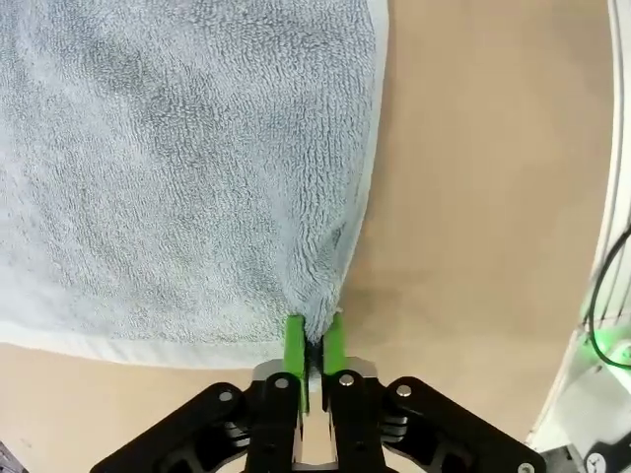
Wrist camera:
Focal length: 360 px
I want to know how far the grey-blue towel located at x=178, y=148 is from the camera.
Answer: Around 12.9 cm.
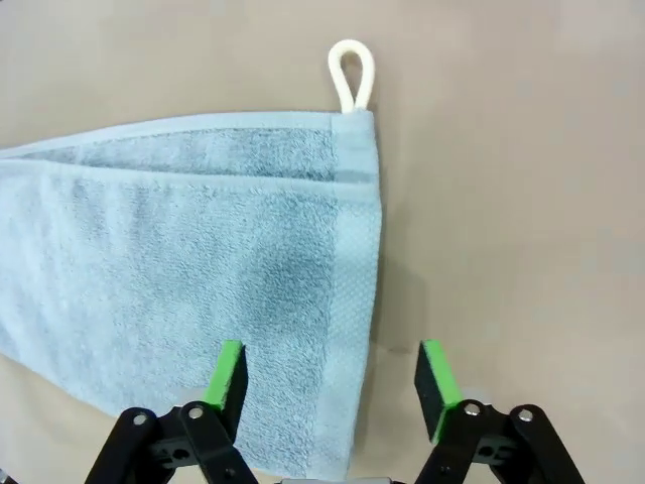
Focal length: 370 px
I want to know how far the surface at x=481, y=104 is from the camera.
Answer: Around 13.5 cm.
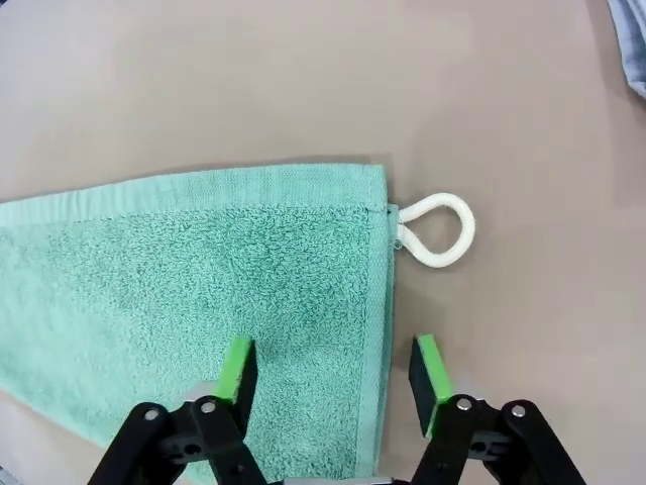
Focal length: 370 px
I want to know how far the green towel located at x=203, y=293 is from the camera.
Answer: Around 16.2 cm.
